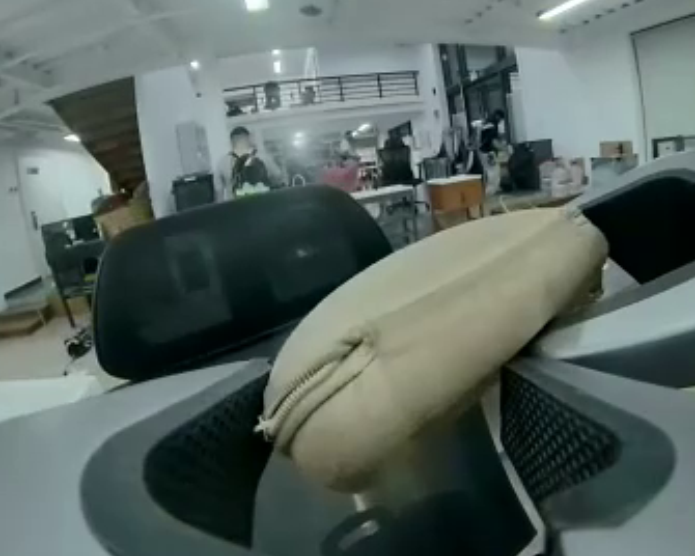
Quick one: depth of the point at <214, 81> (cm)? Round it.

298 centimetres

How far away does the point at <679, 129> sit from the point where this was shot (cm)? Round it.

240 centimetres

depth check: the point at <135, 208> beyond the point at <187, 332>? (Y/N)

Y

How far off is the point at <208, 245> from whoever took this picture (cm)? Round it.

34 centimetres

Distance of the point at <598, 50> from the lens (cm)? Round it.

291 centimetres

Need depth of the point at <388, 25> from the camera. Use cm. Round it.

301 centimetres

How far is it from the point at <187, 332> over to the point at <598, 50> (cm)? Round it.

567 centimetres

